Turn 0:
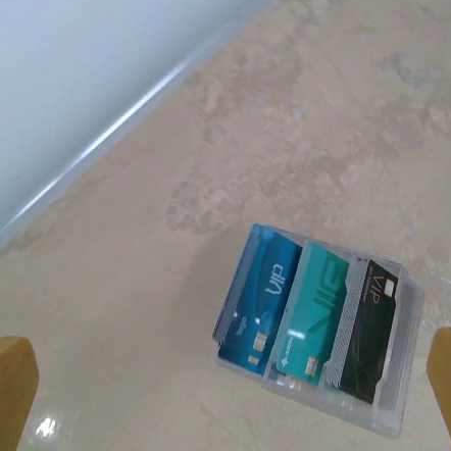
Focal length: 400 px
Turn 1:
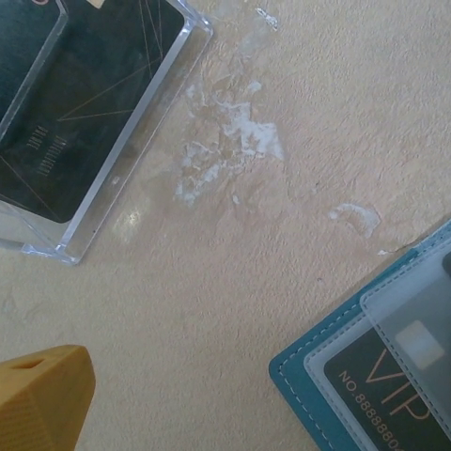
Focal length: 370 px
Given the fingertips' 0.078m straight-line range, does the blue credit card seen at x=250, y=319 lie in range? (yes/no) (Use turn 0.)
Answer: No.
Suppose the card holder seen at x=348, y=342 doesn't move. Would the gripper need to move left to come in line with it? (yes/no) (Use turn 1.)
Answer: No.
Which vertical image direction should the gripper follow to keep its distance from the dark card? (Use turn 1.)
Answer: Up.
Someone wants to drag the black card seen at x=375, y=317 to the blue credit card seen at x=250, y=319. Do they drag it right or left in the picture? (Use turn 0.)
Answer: Left.
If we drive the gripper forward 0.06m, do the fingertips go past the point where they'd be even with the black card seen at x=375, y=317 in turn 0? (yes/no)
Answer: No.
